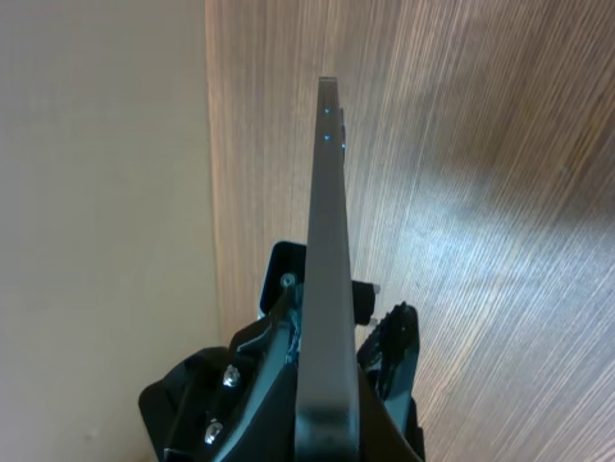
Now find how far the spot at (101, 384) is from the spot at (393, 322). (in mm) Number only. -> 607
Now find how far the spot at (538, 327) is from the spot at (221, 198). (in mm) Number only. -> 412
Now find how far the spot at (605, 153) is from the spot at (201, 243). (in mm) Number only. -> 510
